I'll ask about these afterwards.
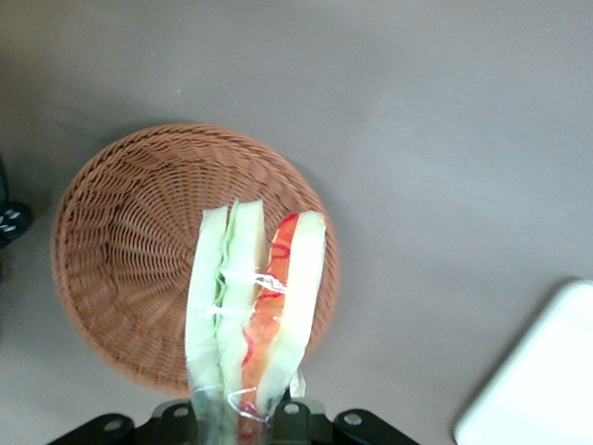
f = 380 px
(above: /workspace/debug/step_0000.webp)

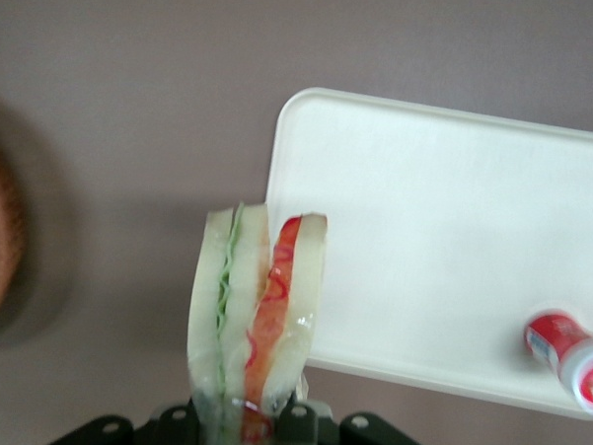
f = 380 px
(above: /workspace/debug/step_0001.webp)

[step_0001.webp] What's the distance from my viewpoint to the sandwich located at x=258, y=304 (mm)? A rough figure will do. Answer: 149
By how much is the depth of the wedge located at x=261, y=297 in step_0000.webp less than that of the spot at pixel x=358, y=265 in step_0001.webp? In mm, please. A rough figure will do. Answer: 223
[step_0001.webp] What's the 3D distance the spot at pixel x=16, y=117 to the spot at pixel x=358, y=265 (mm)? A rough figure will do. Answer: 372
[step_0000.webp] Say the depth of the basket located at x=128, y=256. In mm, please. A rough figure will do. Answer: 417
